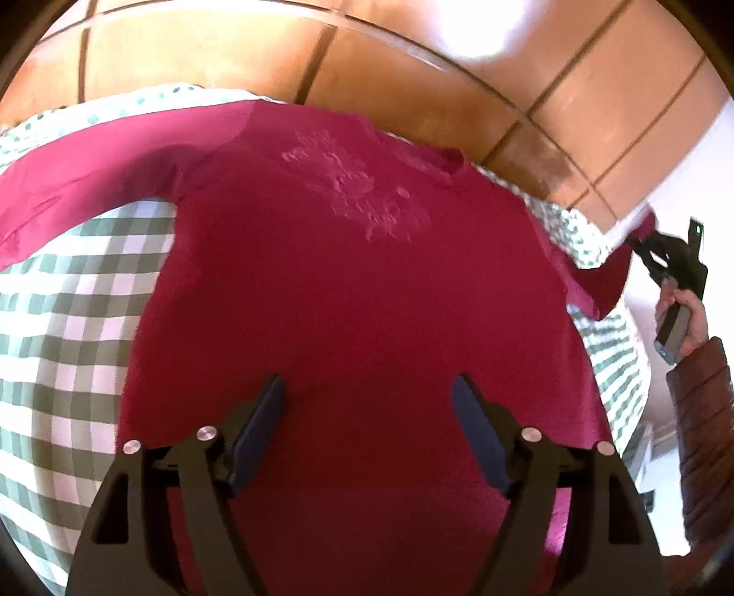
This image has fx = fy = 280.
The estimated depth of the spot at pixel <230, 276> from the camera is 125 mm.
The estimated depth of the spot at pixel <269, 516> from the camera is 82 mm.
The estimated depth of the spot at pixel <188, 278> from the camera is 114 mm.
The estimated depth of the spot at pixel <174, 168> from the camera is 132 mm.
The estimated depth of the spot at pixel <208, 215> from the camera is 134 mm.
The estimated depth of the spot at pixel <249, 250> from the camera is 136 mm.
